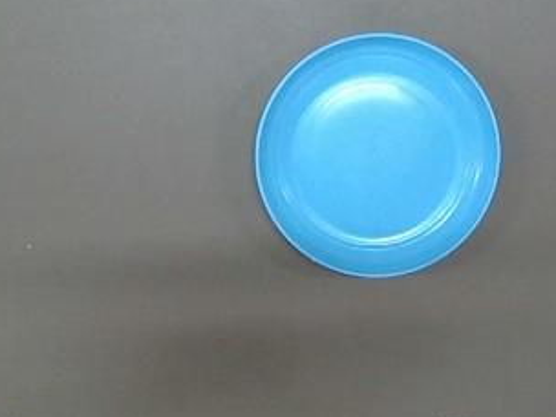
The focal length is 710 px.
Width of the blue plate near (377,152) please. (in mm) 196
